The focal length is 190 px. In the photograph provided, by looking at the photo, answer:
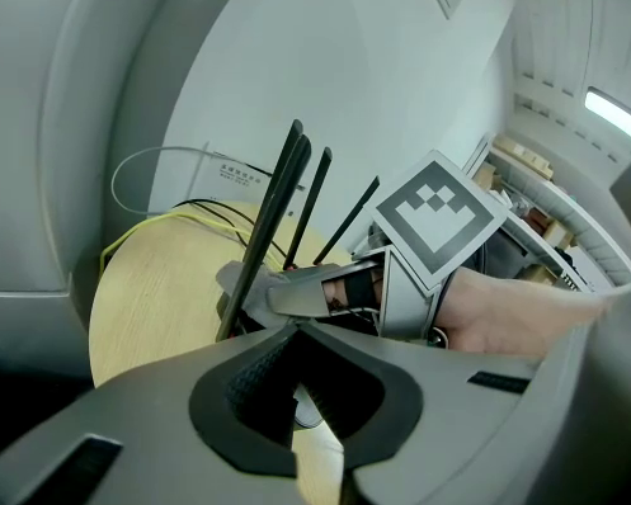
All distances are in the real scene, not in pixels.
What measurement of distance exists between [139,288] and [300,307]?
187 millimetres

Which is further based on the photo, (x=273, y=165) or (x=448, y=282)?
(x=273, y=165)

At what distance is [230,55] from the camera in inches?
9.31

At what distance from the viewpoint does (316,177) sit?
0.685ft

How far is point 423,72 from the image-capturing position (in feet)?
1.44

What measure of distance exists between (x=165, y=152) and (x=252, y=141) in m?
0.21

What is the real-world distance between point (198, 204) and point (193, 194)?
0.414 ft

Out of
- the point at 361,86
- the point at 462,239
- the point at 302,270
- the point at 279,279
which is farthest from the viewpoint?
the point at 361,86

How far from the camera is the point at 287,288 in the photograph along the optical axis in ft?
0.55

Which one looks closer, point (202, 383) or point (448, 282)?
point (202, 383)

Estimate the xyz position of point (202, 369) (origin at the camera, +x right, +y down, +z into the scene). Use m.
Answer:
(-0.042, 0.047, 0.062)

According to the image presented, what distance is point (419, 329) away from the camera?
0.10 metres

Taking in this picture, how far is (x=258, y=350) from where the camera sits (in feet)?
0.26

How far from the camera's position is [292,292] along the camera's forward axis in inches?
6.38

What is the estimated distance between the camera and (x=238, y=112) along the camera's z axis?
1.090 feet

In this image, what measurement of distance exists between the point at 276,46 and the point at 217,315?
511 millimetres

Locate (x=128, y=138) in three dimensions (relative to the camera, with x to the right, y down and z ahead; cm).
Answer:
(-39.6, -22.8, 25.3)

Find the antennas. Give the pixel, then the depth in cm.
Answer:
(278, 203), 11.2 cm
